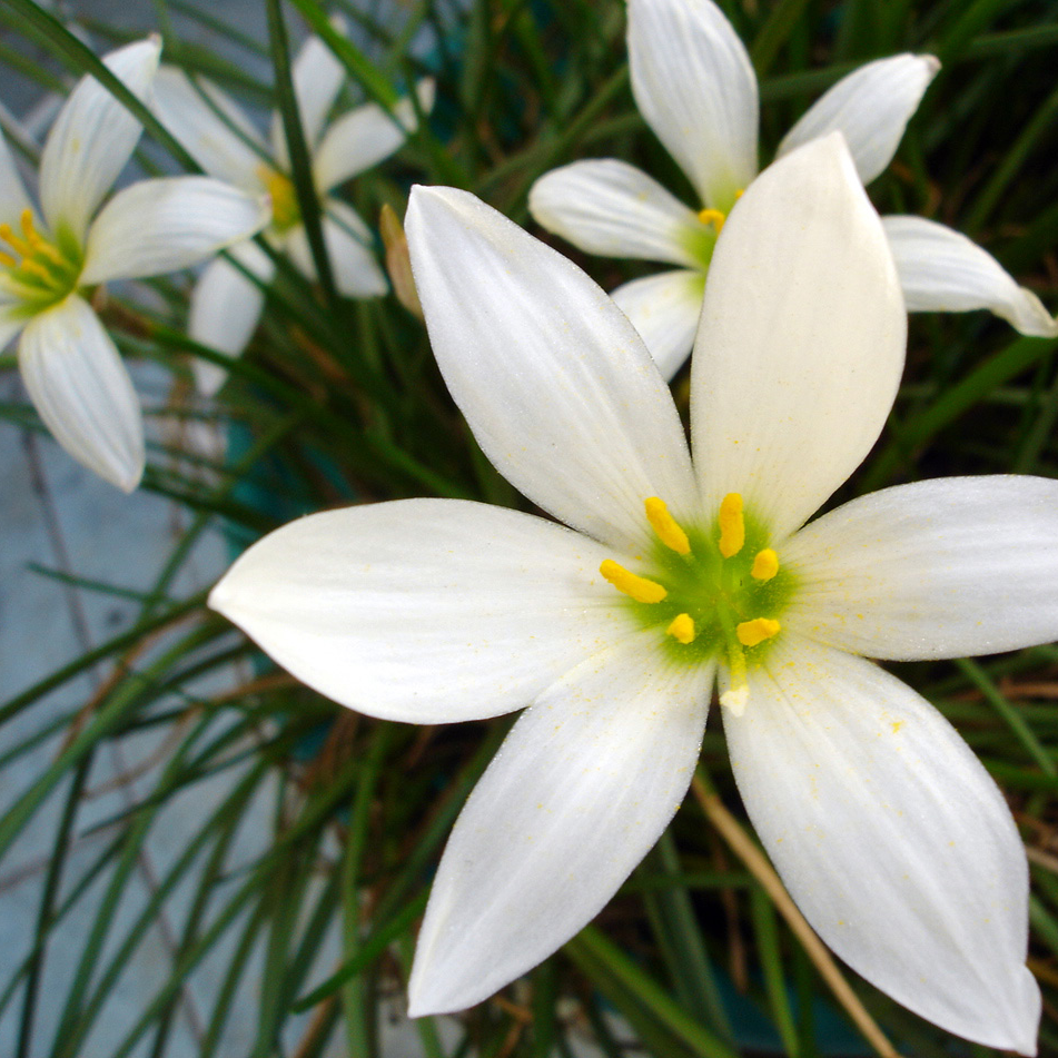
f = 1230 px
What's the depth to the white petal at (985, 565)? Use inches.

The white petal at (985, 565) sits about 3.3 in away.

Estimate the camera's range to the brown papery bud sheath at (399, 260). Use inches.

4.0 in.

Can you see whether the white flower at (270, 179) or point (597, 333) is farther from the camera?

The white flower at (270, 179) is farther.

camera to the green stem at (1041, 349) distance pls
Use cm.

Depth: 10.0 cm.

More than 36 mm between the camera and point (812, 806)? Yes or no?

yes

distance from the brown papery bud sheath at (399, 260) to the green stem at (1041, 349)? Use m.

roughly 0.053 m

